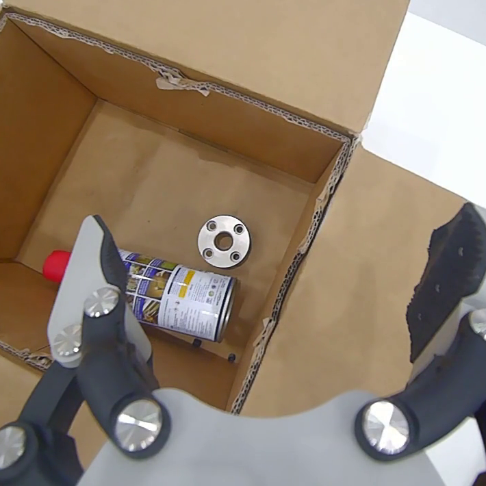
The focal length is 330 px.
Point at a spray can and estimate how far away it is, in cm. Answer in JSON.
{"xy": [170, 297], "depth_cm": 30.4}
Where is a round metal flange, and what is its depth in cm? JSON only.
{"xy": [222, 239], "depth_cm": 36.4}
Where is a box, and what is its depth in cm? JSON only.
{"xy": [161, 74], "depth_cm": 24.9}
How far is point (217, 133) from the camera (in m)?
0.346
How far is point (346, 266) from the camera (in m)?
0.224
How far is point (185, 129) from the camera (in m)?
0.389
